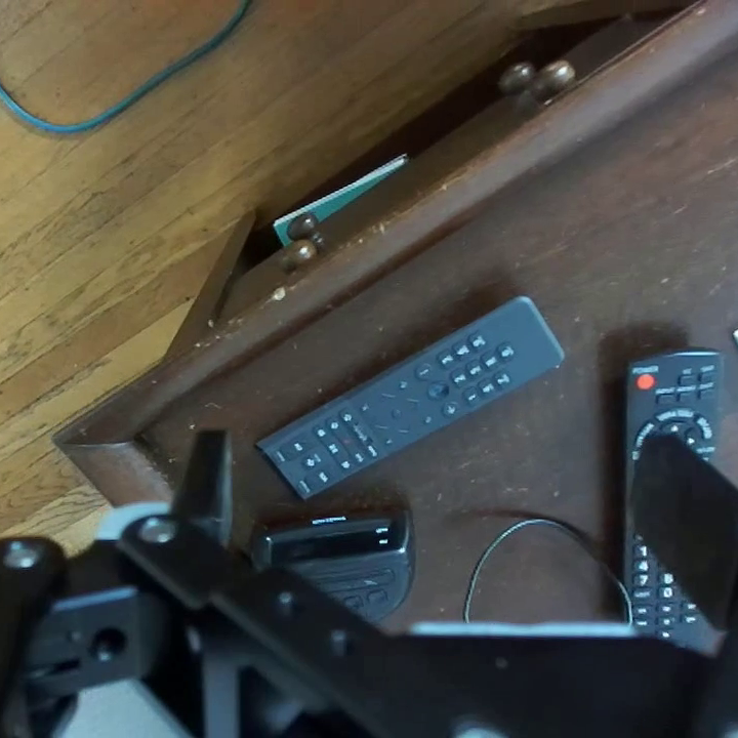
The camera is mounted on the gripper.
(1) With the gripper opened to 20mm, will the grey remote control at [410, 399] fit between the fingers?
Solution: No.
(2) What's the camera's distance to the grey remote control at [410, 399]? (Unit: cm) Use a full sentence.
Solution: The grey remote control at [410, 399] is at a depth of 41.3cm.
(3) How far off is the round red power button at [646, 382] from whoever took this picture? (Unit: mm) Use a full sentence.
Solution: The distance from the camera to the round red power button at [646, 382] is 399mm.
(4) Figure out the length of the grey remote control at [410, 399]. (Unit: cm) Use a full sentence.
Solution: The longest measurement of the grey remote control at [410, 399] is around 17.1cm.
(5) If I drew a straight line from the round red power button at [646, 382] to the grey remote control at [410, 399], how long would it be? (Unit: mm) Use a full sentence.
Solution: The actual distance between the round red power button at [646, 382] and the grey remote control at [410, 399] is close to 124mm.
